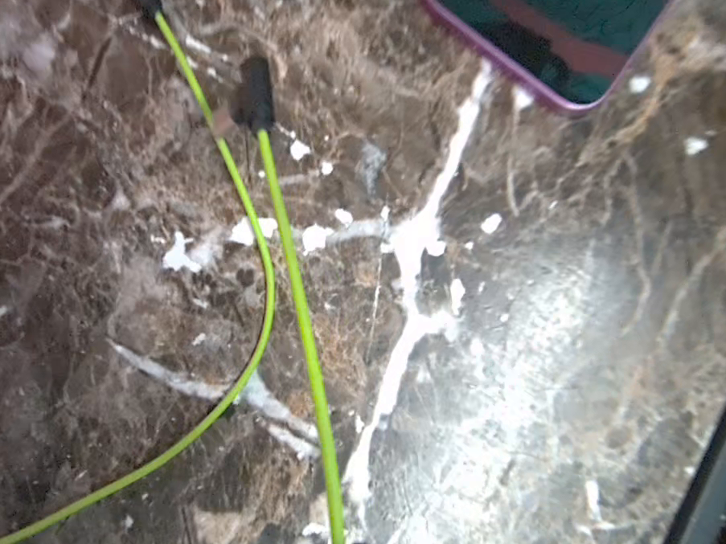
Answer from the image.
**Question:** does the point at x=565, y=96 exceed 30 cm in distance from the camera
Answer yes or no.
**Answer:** No.

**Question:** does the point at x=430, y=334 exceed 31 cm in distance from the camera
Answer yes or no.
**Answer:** No.

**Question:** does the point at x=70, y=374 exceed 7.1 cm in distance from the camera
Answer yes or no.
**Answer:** Yes.

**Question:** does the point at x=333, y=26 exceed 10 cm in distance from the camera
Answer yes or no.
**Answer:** Yes.

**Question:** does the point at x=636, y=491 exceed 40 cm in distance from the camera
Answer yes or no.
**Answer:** No.

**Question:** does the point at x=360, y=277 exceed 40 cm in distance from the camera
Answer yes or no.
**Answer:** No.

